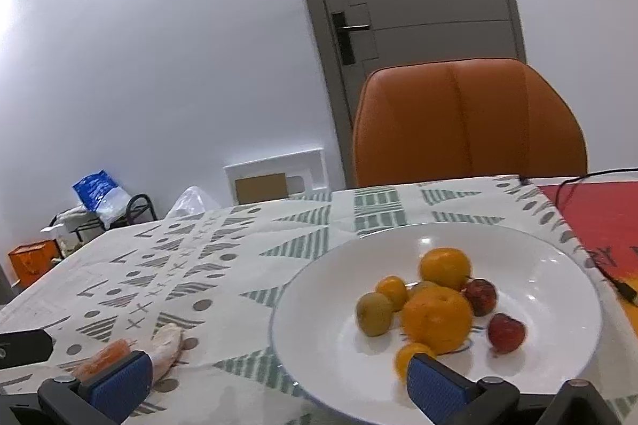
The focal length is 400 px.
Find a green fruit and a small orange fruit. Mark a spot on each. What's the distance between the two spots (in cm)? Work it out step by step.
Green fruit: pixel (373, 311), depth ≈ 25.2 cm
Small orange fruit: pixel (445, 267), depth ≈ 26.0 cm
Gap across the image ≈ 6.1 cm
Depth gap = 26.0 - 25.2 = 0.8 cm
Total distance = √(gap across the image² + depth gap²) = √(6.1² + 0.8²) = 6.2 cm
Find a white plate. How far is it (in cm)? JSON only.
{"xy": [344, 368], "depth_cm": 23.5}
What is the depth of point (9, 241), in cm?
242.3
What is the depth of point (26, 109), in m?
1.907
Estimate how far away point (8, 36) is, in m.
1.692
